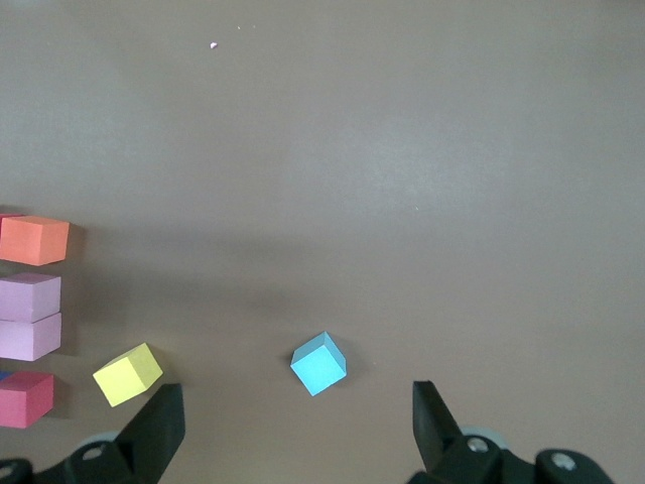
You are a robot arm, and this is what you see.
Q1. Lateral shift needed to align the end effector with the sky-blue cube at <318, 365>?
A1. 0.6 centimeters right.

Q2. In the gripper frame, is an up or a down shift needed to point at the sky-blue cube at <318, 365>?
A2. Down.

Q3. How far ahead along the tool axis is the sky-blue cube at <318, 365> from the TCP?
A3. About 39.6 centimeters.

